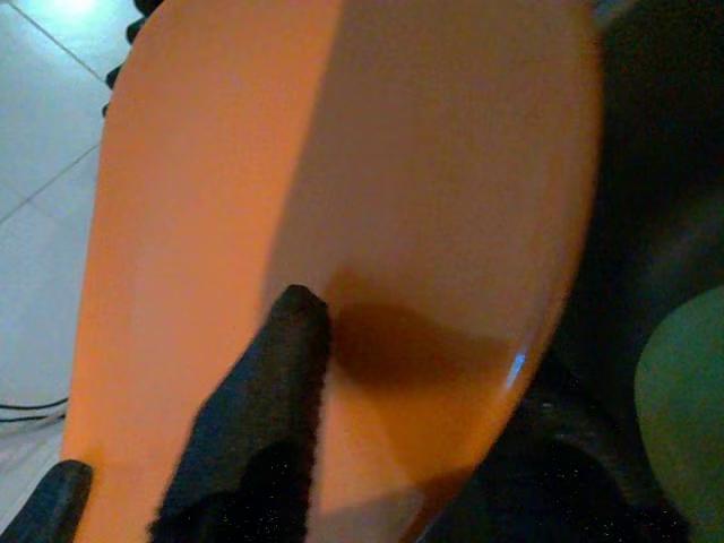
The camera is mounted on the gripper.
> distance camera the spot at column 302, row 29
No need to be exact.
Around 13 cm.
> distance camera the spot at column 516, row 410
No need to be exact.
Around 6 cm.
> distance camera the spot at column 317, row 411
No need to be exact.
Around 7 cm.
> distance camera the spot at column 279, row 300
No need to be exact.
Around 9 cm.
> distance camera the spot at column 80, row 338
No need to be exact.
Around 22 cm.
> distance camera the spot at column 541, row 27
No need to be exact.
Around 7 cm.
